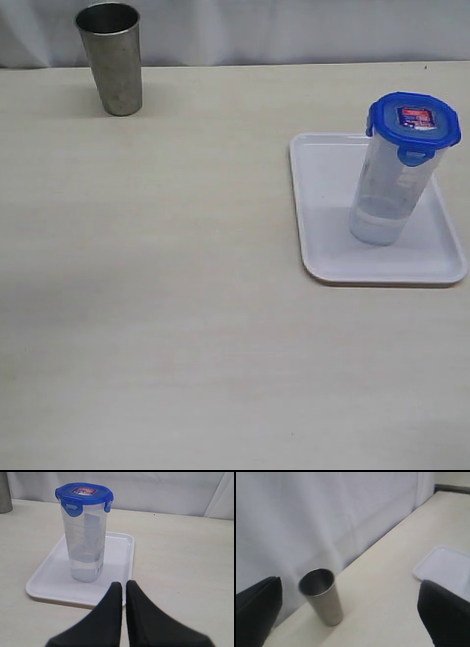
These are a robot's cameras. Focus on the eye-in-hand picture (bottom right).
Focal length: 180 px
From the lens, the steel cup @ (x=322, y=595) is about 39 cm away.
The z-distance from the camera to the tray @ (x=444, y=562) is 59 cm.
Looking at the white curtain @ (x=327, y=516) and the point at (x=467, y=621), the camera sits closer to the point at (x=467, y=621).
